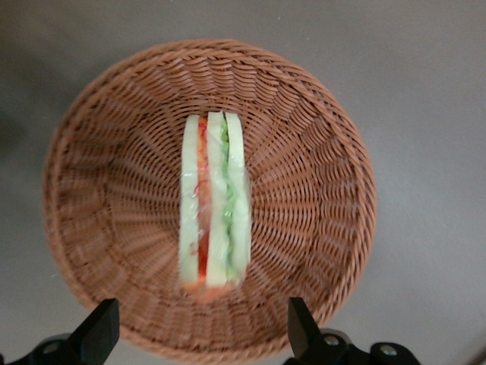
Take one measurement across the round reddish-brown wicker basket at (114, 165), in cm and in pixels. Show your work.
True size ≈ 28.5 cm
Opposite edges: (43, 201), (375, 201)
Apparent size = 375 − 43 = 332 px
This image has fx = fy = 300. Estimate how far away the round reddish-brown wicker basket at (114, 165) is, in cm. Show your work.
Depth = focal length × true size ÷ apparent size = 300 × 28.5 ÷ 332 = 25.8 cm
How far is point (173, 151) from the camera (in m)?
0.285
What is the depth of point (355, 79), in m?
0.291
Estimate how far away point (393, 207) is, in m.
0.309
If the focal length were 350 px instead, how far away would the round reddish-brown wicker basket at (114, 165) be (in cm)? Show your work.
Depth = focal length × true size ÷ apparent size = 350 × 28.5 ÷ 332 = 30.0 cm
